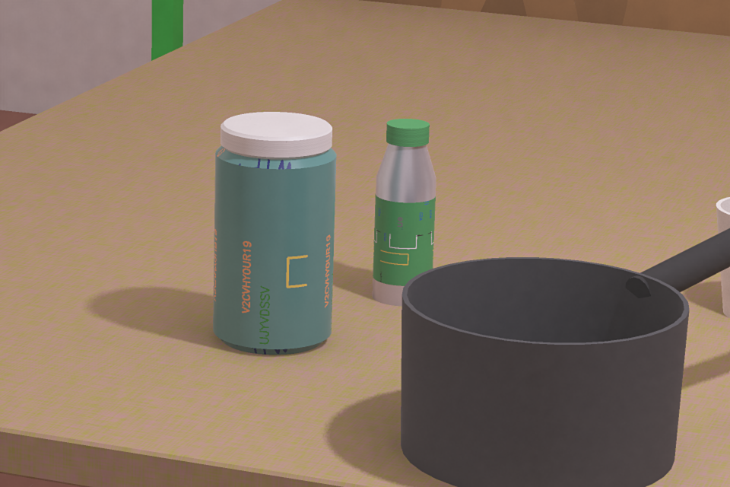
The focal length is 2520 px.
1. From where this photo was taken, how far away is the pot seen at (x=547, y=389) in meters?
1.42 m
2. From where this photo was taken, how far away is the point at (x=254, y=393) in meters?
1.60 m
3. From where this photo was taken, how far away is the jar seen at (x=274, y=233) in meters?
1.64 m
4. From where this photo was taken, how far away is the bottle seen at (x=403, y=210) in meters?
1.76 m
